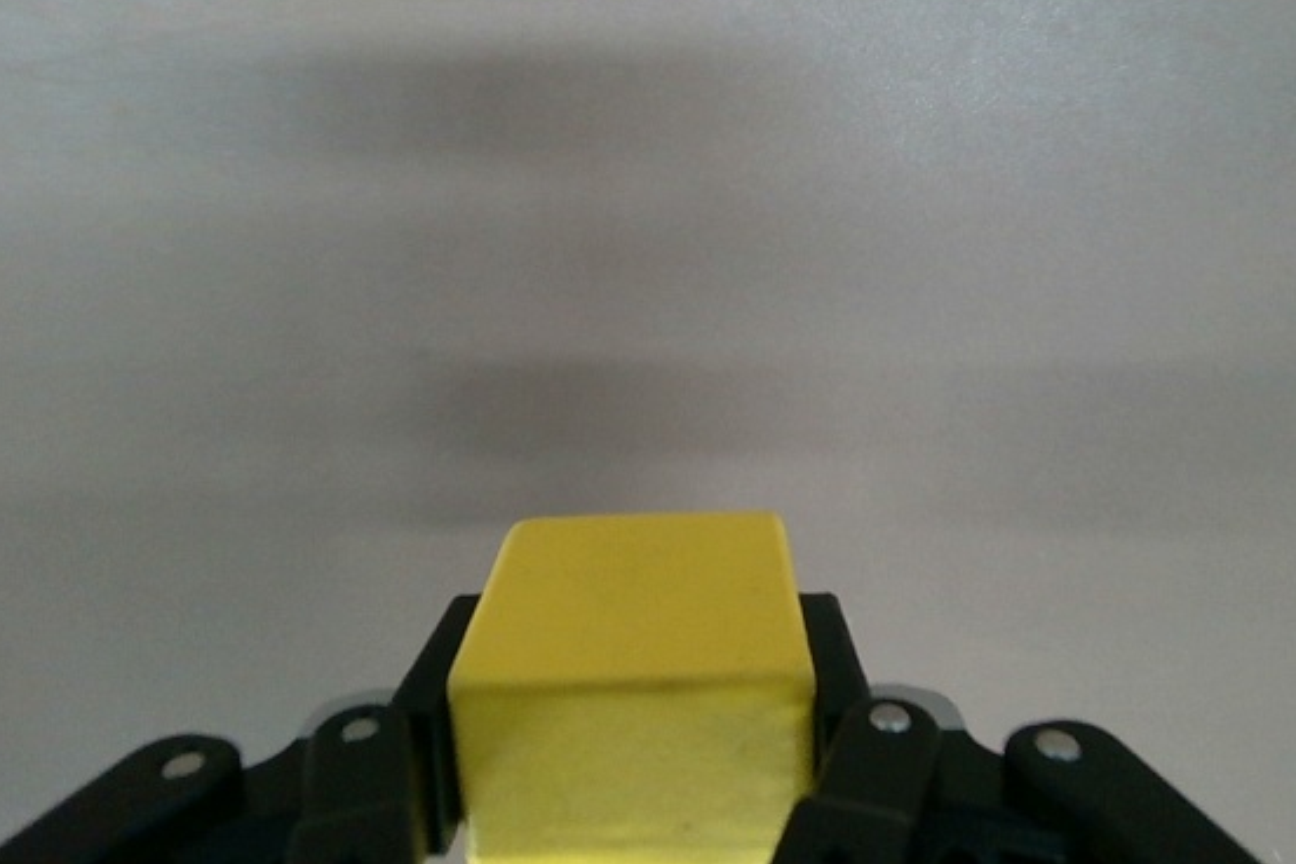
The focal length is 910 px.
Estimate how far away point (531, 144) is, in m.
0.27
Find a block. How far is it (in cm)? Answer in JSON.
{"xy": [630, 679], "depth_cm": 11.9}
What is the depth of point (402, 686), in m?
0.13
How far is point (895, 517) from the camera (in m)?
0.29
